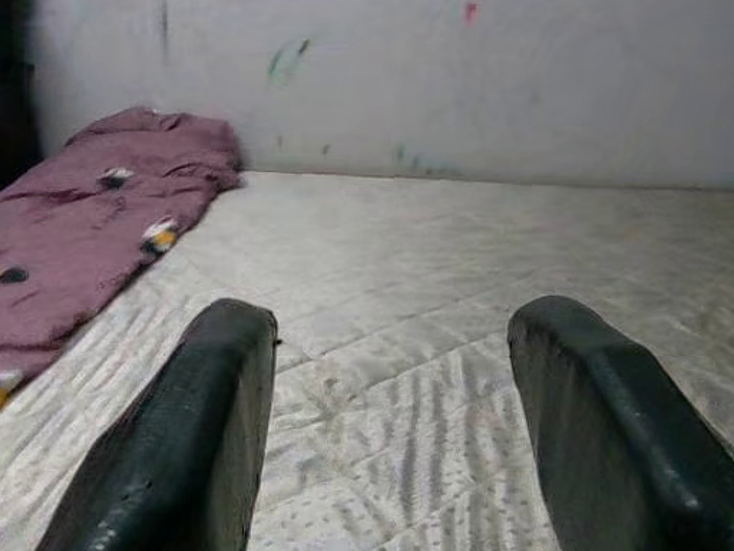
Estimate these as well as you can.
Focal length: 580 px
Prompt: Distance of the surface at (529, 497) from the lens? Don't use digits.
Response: fifty-seven centimetres

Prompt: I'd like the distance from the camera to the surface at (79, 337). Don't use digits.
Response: eighty-one centimetres

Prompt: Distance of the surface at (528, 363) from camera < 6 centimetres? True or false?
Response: false

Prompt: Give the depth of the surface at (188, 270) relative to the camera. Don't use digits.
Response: one hundred centimetres

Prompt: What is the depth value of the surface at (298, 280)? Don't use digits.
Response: ninety-seven centimetres

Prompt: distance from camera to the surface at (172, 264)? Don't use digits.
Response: one hundred one centimetres

